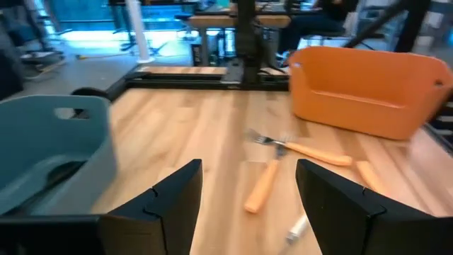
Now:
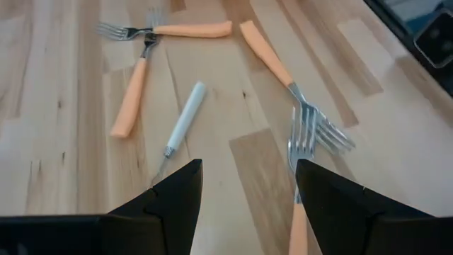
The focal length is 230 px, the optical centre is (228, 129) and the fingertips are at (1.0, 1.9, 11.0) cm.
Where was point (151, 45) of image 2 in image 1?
[281, 153]
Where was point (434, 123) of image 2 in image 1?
out of view
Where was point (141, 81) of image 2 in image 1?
[272, 175]
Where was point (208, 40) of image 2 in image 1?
[328, 164]
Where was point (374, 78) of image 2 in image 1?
out of view
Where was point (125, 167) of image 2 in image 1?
[248, 237]
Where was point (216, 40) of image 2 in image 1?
[335, 166]
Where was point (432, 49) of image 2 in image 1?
out of view
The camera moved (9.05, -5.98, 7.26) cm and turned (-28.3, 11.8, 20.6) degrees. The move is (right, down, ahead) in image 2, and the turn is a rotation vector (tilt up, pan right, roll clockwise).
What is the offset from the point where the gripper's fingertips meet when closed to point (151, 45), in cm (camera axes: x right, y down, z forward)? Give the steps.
Match in image 1: (281, 153)
Lens distortion: small
With the camera's turn undone = (281, 153) rotated by (28.3, -11.8, -20.6) degrees = (219, 24)
Parallax in x = 219 - 151 = 68 px
Pixels from centre = 219 - 228 = -9 px
Depth = (focal length * move right - pixels from centre * move ahead) / parallax = (230 * 9.05 - (-9) * 7.26) / 68 = (2081.5 - (-65.34)) / 68 = 2146.84 / 68 = 31.6 cm
Right of the camera ~ -10.8 cm
Down from the camera ~ -11.6 cm
From the fingertips = (right, down, depth) - fingertips = (-10.8, -11.6, 31.6) - (1.0, 1.9, 11.0) = (-11.8, -13.5, 20.6) cm
If I closed now, would that point be between the fingertips? no
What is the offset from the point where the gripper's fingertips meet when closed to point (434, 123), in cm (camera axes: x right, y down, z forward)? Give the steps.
Match in image 1: out of view, so can't triangulate
Depth ~ 22.3 cm
Right of the camera ~ 20.3 cm
Down from the camera ~ -0.6 cm
From the fingertips = (right, down, depth) - fingertips = (20.3, -0.6, 22.3) - (1.0, 1.9, 11.0) = (19.3, -2.5, 11.3) cm
If I closed now, would that point be between the fingertips? no
